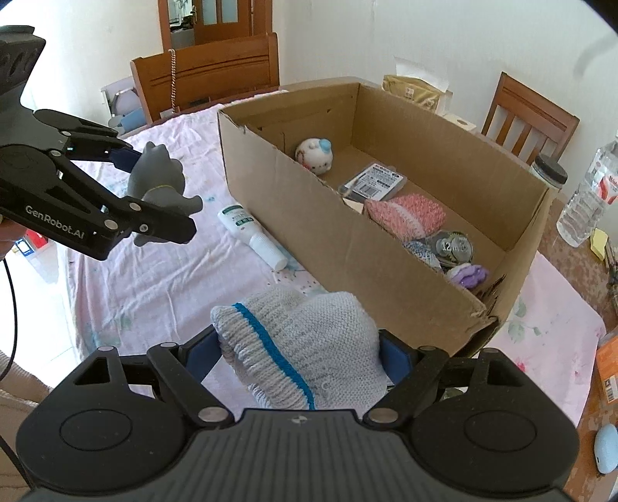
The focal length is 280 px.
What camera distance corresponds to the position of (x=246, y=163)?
248 millimetres

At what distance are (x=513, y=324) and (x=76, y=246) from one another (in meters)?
0.350

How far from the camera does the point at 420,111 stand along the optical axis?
291 millimetres

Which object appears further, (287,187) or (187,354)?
(287,187)

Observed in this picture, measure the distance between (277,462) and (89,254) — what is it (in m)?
0.121

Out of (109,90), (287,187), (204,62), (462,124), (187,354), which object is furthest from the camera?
(109,90)

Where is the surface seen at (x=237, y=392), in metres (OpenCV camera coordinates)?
(-0.045, 0.094, 0.193)

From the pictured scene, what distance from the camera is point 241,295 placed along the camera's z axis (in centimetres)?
24.6

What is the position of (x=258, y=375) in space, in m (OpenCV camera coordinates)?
(-0.016, 0.044, 0.108)

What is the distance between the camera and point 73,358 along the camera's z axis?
19.1 cm

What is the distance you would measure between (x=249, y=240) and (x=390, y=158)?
23.8 cm

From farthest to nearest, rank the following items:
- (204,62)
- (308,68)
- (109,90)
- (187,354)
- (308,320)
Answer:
(308,68)
(109,90)
(204,62)
(308,320)
(187,354)

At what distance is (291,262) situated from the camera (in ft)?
0.881

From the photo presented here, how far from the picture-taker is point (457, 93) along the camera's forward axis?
3.357 feet

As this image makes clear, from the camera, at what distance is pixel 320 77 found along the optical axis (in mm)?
1634

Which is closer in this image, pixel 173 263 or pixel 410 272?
pixel 410 272

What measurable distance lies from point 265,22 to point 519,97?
5.673 feet

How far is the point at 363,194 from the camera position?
0.320m

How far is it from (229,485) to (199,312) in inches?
8.28

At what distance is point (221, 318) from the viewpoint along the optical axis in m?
0.115

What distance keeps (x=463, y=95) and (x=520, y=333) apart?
4.205 feet

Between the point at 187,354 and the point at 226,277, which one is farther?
the point at 226,277

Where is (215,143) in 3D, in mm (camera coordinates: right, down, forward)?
(-131, -190, 407)
